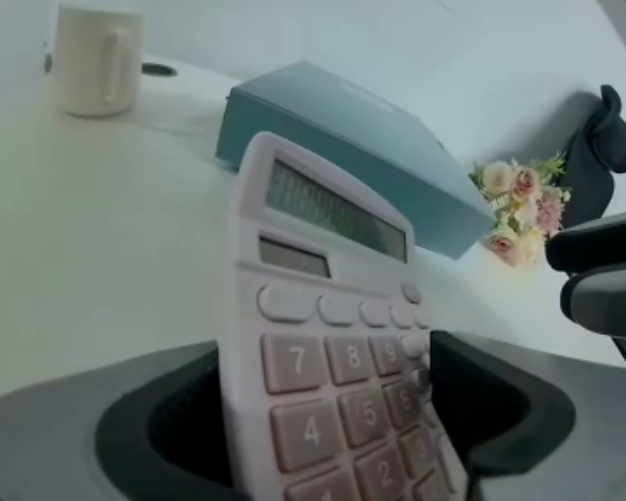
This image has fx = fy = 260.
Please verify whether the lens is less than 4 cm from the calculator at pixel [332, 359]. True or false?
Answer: false
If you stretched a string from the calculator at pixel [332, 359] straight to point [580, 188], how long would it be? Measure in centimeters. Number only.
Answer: 77.9
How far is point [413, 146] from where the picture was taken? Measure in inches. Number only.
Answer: 9.5
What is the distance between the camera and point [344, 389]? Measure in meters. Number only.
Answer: 0.095
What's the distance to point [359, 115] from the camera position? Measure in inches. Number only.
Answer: 9.6
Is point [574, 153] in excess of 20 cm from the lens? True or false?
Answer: true
